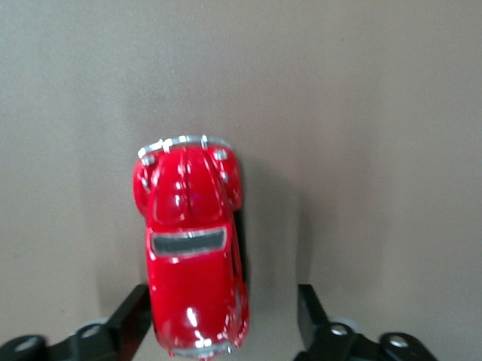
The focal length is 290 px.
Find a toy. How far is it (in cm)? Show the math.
Location: (192, 256)
Opposite edges: (146, 256), (237, 242)
Apparent size = sqrt((237 - 146)^2 + (256 - 242)^2) = 92 px
True size ≈ 3.8 cm
Depth = focal length * true size / apparent size = 290 * 3.8 / 92 = 12.0 cm
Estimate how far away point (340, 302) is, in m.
0.15
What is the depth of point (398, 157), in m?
0.14
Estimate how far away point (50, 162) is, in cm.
12.7
